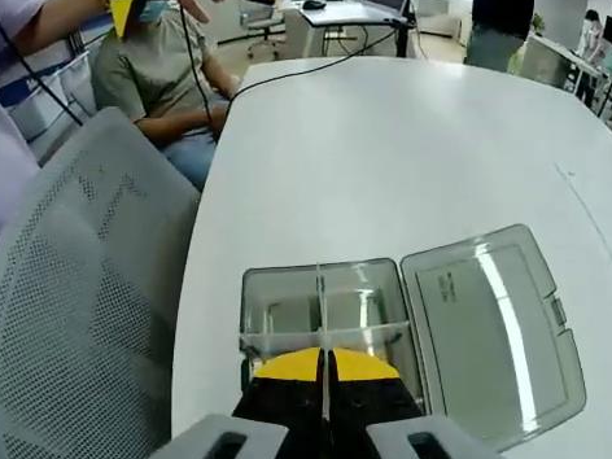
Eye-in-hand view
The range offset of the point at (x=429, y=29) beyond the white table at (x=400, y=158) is 305.1 cm.
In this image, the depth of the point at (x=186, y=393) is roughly 18.5 cm.
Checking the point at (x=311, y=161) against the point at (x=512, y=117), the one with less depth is the point at (x=311, y=161).
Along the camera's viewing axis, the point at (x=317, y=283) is 21.6 cm out.
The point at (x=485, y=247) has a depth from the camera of 18.6 cm.
